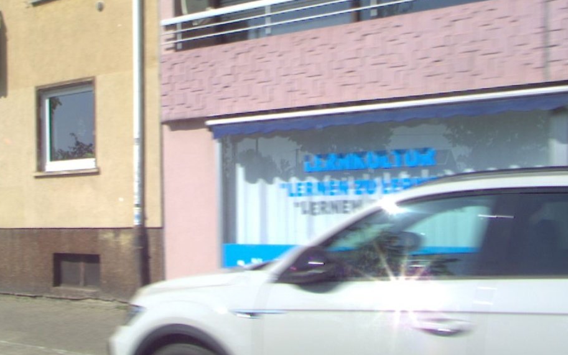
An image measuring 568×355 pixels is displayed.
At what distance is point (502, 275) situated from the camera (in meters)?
2.77

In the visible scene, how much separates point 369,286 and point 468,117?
4817mm

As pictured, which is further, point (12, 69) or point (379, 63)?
point (12, 69)

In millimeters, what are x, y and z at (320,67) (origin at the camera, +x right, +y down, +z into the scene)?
(418, -1291, 7712)

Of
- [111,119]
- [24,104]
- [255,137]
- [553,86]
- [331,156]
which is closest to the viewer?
[553,86]

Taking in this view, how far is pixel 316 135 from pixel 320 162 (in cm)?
46

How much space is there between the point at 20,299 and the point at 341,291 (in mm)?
8118

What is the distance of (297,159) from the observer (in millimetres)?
8180

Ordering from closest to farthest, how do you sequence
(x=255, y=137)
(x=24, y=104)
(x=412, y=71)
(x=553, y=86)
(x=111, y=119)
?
(x=553, y=86)
(x=412, y=71)
(x=255, y=137)
(x=111, y=119)
(x=24, y=104)

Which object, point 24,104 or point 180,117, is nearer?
point 180,117

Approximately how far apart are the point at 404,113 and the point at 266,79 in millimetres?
1836

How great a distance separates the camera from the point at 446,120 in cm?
746

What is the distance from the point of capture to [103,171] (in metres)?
9.11

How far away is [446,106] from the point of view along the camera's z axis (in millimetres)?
6991

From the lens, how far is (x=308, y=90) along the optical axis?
773cm

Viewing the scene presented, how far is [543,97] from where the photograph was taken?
263 inches

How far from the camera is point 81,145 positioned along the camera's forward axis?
37.8ft

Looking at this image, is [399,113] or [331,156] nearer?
[399,113]

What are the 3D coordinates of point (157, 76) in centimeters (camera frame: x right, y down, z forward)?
(-184, -141, 876)

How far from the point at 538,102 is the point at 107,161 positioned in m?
5.81

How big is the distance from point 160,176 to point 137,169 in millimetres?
373

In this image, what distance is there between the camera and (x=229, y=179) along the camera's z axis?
9.85 metres

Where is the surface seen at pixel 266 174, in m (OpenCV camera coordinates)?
(-0.26, -0.04, 8.33)
